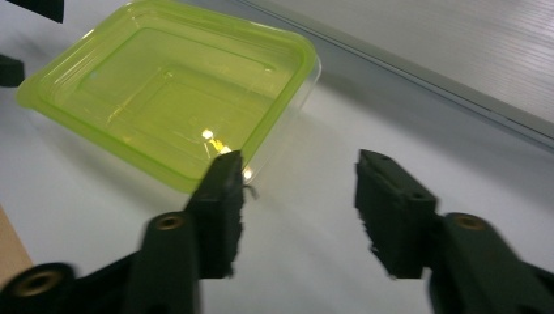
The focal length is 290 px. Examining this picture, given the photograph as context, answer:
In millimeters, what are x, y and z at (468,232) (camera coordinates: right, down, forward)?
(43, 17, 63)

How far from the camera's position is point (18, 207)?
0.606 feet

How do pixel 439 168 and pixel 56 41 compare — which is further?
pixel 56 41

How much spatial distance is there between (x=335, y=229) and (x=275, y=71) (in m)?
0.122

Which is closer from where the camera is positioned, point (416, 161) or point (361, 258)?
point (361, 258)

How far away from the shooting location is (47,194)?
0.616ft

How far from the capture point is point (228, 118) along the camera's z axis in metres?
0.201

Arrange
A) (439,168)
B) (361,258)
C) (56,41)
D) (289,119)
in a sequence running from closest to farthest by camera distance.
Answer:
(361,258) → (439,168) → (289,119) → (56,41)

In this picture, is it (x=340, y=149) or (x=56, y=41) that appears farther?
(x=56, y=41)

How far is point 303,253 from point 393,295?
4.7 centimetres

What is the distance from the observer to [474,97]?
0.576 feet

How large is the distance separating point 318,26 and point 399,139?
0.367 feet

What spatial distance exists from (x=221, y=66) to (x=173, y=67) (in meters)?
0.039

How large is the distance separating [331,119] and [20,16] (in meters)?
0.349

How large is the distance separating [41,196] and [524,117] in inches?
12.02

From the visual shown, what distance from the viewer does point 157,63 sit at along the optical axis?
225 mm

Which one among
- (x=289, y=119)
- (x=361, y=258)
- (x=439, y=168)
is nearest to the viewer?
(x=361, y=258)

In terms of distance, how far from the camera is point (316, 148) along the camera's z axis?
0.183 meters

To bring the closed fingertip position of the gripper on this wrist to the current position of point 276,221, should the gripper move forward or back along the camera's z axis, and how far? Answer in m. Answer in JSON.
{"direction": "forward", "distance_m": 0.050}

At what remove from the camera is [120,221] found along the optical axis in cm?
17.3

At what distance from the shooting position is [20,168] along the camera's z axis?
201 millimetres

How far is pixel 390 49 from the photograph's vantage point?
19.9cm

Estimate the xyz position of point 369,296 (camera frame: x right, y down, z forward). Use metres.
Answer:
(0.045, 0.068, 0.138)

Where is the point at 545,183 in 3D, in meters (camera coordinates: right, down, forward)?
(0.148, 0.015, 0.155)

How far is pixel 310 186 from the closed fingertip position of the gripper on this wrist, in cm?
6.1

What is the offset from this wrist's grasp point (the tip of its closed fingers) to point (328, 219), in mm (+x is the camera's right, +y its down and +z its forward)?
(20, 29, 47)

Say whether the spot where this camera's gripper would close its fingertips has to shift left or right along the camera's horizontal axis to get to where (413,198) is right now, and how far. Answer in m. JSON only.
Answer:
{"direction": "right", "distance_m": 0.025}
